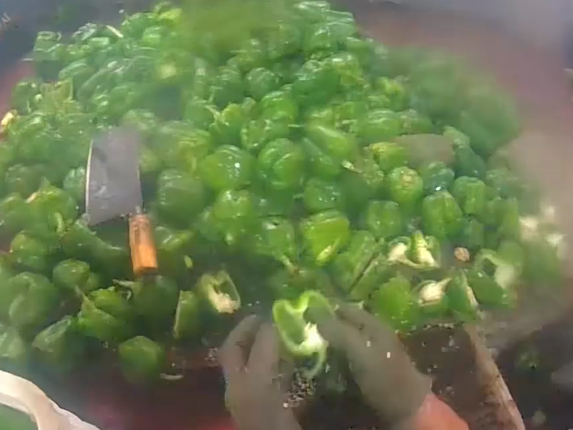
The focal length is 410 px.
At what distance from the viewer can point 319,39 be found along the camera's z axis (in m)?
0.824

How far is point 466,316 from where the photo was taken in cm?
57.9

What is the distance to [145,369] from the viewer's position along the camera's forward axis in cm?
47.1

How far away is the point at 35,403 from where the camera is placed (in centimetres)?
20.4

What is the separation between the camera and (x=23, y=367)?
16.62 inches

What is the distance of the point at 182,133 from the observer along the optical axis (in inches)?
24.32

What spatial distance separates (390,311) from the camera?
53.5 centimetres

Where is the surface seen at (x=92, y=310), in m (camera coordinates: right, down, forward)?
(-0.241, 0.120, 0.464)

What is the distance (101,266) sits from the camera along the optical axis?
1.777 ft

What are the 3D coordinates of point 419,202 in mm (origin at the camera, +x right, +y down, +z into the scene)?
(221, -22, 657)

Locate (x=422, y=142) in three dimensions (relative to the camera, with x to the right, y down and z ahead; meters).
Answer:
(0.261, -0.137, 0.744)

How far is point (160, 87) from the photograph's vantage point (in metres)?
0.763

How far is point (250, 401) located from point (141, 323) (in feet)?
0.812
